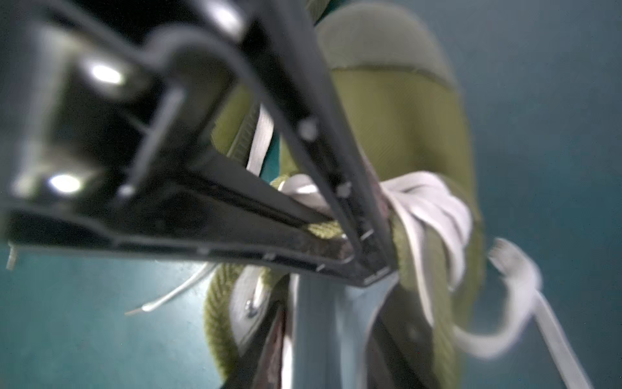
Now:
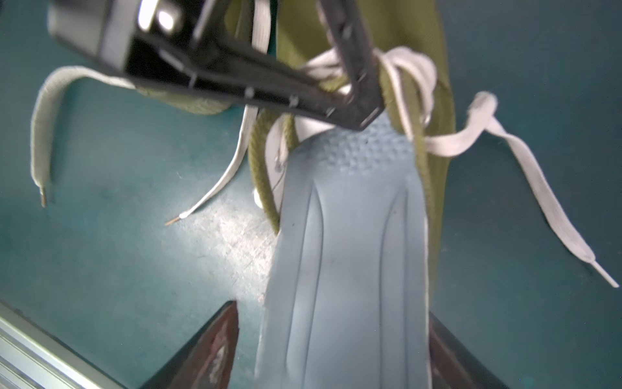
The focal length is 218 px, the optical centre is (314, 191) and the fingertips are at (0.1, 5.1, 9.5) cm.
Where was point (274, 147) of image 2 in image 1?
[246, 291]
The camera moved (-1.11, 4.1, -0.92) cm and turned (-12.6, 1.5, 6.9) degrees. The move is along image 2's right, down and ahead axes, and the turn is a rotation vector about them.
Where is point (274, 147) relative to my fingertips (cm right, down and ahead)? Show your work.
Same point in image 1: (246, 291)
Lens distortion: small
Corrected for the turn = (246, 291) rotated by (12.6, -1.5, -6.9) degrees = (254, 245)
Shift in y = 245 - 147 = 98 px
Pixels from centre = 245 - 191 = 54 px
Depth = (focal length * move down - pixels from centre * move ahead) / shift = (218 * 4.1 - 54 * (-0.92)) / 98 = (893.8 - (-49.68)) / 98 = 943.48 / 98 = 9.6 cm
Right of the camera = (x - centre x) * depth / focal length = (274 - 314) * 9.6 / 218 = -1.8 cm
Down from the camera = (y - centre y) * depth / focal length = (147 - 191) * 9.6 / 218 = -1.9 cm
From the fingertips = (right, down, depth) - fingertips = (-1.8, -1.9, 9.6) - (0.1, 5.1, 9.5) = (-1.9, -7.0, 0.1) cm
Between the fingers? no
